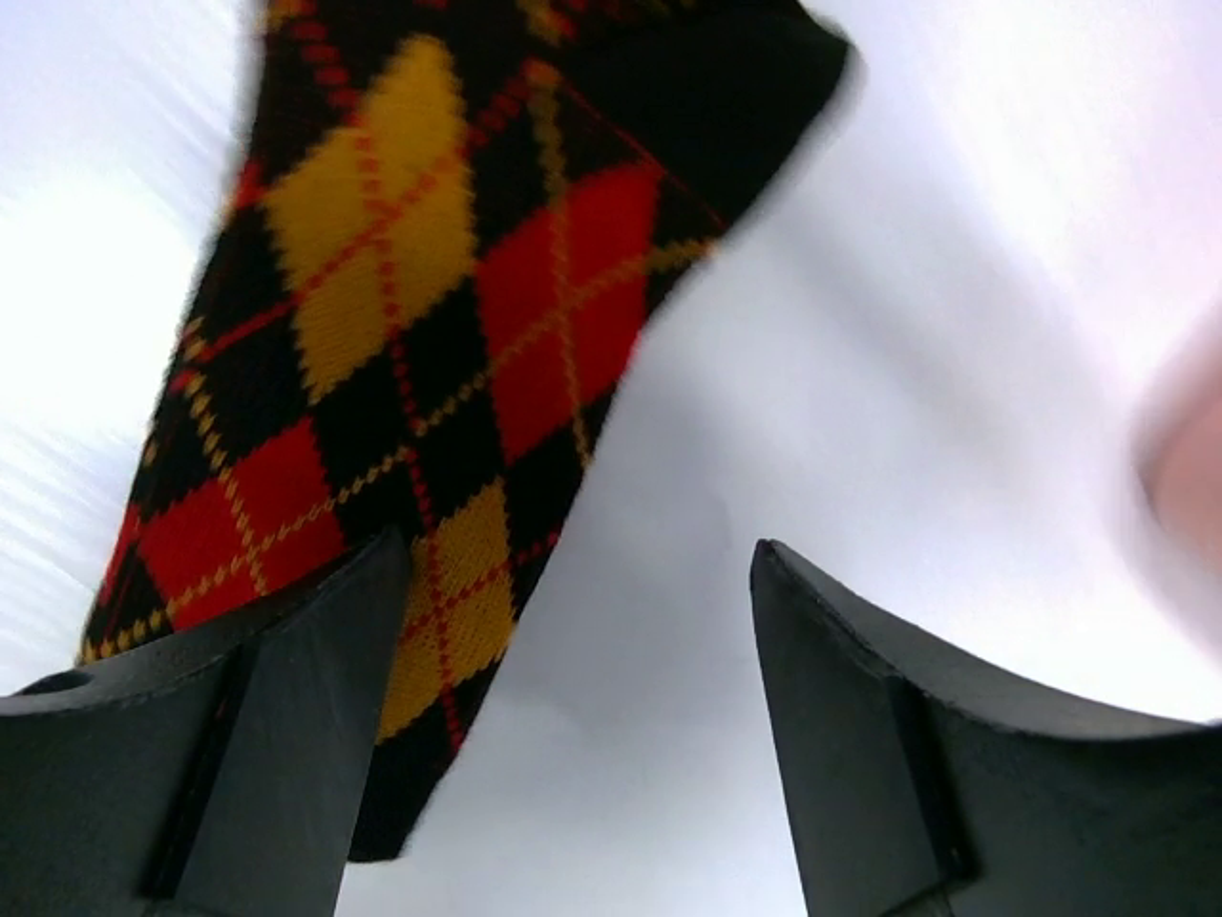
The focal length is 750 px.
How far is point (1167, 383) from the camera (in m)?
0.189
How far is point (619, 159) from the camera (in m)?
0.139
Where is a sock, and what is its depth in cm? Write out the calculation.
Location: (482, 182)
Edges: (223, 230), (594, 442)
Size in the image = sqrt((594 - 223)^2 + (442 - 230)^2) = 427 px
Physical size: about 7.9 cm
Depth = focal length * physical size / size in the image = 750 * 7.9 / 427 = 13.9 cm
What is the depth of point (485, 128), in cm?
13.0
